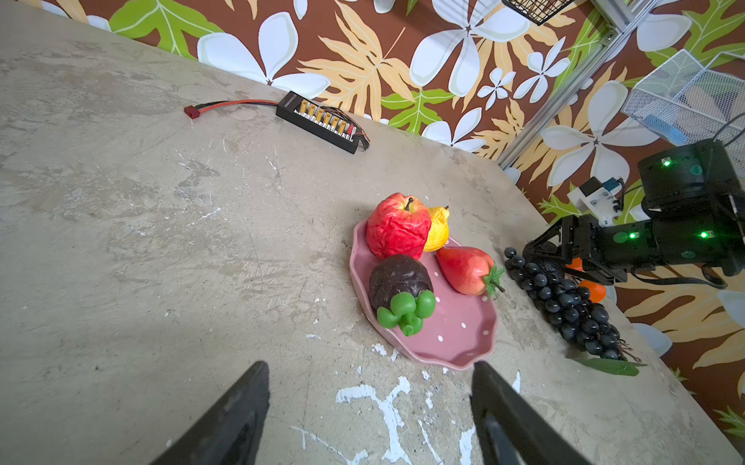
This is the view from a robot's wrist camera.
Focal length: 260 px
Question: Does the red apple located at (399, 223) sit on the left-hand side of the gripper in this picture? Write 1 for yes and 0 for no.
Answer: 0

Question: distance from fingertips to the red strawberry located at (466, 264) (cm)?
Answer: Something like 24.0 cm.

Question: How far ahead of the fingertips is the red apple located at (399, 223), measured along the gripper's pointing direction (cm)?
Answer: About 17.7 cm along the axis.

